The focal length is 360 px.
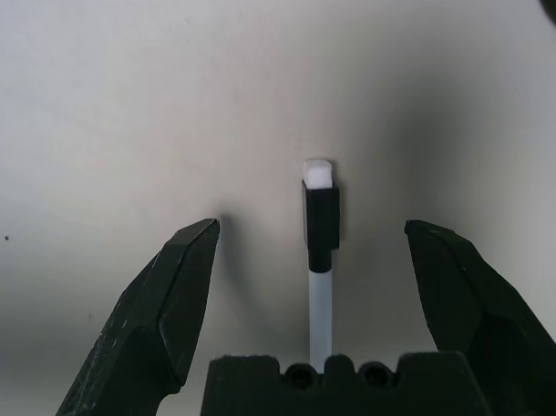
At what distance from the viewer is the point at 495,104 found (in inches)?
4.77

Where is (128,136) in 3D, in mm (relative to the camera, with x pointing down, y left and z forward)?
(-24, 49, 118)

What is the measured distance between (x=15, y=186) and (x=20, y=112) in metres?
0.026

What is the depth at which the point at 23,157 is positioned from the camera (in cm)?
11.8

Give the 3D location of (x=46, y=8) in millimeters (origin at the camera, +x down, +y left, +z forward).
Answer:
(-58, 68, 103)

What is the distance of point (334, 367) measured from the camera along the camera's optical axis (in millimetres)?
63

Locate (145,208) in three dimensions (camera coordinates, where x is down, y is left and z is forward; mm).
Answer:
(0, 47, 127)

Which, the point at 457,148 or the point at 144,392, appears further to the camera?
the point at 457,148

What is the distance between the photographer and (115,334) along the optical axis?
0.072 m

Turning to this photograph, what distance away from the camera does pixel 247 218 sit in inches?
5.17

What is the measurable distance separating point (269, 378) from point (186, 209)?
0.080 metres

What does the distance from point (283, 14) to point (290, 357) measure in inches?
5.21

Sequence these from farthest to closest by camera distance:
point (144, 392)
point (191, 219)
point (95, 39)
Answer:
point (191, 219) → point (95, 39) → point (144, 392)

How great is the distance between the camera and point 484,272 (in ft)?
0.288

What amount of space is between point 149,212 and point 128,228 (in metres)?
0.010

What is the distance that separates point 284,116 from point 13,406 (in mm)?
171

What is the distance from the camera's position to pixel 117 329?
73 mm

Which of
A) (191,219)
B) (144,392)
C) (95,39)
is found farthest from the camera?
(191,219)

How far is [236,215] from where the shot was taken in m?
0.131

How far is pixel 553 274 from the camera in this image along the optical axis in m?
0.149

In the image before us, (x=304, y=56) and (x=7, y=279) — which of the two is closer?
(x=304, y=56)

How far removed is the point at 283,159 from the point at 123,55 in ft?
0.196

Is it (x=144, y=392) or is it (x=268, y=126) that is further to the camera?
(x=268, y=126)
